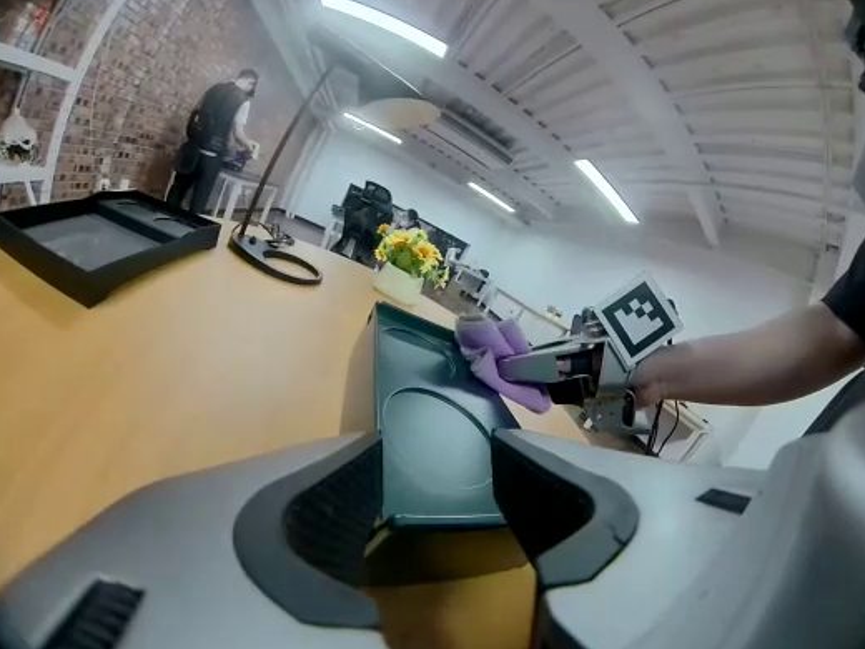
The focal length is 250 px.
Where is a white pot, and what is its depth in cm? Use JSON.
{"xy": [391, 282], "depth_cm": 63.0}
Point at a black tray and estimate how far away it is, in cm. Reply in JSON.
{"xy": [436, 415], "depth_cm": 17.3}
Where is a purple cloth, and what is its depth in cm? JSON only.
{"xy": [484, 341], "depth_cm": 27.4}
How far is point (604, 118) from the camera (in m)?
2.069
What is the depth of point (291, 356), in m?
0.251
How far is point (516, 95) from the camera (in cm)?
248.5
